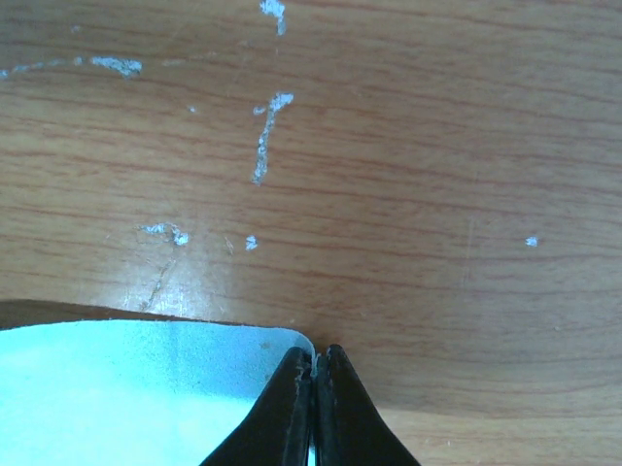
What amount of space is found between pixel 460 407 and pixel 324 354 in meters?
0.040

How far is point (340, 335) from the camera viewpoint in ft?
0.308

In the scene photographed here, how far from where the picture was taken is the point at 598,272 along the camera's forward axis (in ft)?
0.287

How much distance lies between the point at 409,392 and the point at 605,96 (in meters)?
0.081

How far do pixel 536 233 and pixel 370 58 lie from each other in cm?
5.4

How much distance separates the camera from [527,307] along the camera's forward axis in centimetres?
9.0

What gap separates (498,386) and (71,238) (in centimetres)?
11.2

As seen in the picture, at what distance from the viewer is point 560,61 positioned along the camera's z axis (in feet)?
0.250

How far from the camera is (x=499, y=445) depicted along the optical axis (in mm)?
101

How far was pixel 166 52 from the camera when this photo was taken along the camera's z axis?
7.8cm

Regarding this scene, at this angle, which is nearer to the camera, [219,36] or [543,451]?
[219,36]

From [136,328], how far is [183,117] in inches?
2.10

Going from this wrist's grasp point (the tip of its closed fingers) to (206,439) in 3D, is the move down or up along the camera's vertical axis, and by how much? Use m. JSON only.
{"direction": "down", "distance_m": 0.024}

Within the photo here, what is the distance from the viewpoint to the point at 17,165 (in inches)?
3.36

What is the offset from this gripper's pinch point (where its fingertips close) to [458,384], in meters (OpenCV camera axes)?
(0.036, 0.007, 0.001)

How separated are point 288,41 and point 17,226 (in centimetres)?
7.6

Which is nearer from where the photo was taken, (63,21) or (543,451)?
(63,21)

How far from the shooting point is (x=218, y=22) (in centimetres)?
7.6

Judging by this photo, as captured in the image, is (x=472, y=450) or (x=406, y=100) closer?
(x=406, y=100)

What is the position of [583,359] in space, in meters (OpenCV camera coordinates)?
(0.068, 0.032, 0.094)

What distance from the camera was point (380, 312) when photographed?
92 mm

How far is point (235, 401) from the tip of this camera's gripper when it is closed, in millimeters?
24

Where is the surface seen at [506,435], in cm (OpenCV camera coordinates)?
(5.2, 5.5, 10.0)

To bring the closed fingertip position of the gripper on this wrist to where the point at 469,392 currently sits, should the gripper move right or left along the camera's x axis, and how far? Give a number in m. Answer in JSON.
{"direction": "right", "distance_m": 0.040}

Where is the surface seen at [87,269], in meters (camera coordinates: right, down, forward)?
(-0.054, 0.009, 0.092)
